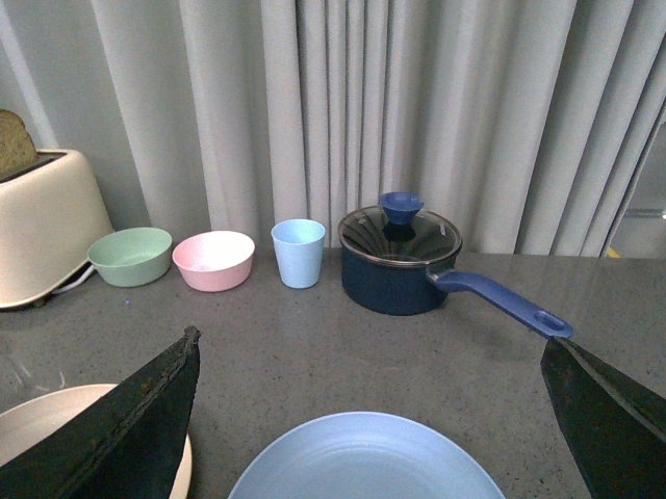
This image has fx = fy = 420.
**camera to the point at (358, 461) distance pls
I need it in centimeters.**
Approx. 36.1 cm.

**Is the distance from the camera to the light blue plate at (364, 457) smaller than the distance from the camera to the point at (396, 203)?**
Yes.

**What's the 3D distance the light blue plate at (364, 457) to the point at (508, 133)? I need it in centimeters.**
Approx. 49.4 cm.

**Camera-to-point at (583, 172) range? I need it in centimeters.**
Approx. 62.8 cm.

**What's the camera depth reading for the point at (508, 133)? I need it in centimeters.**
Approx. 61.2 cm.

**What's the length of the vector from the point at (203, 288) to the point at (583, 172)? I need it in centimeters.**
Approx. 59.5 cm.

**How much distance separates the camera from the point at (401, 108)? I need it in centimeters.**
Approx. 58.9 cm.

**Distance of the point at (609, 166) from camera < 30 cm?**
No.

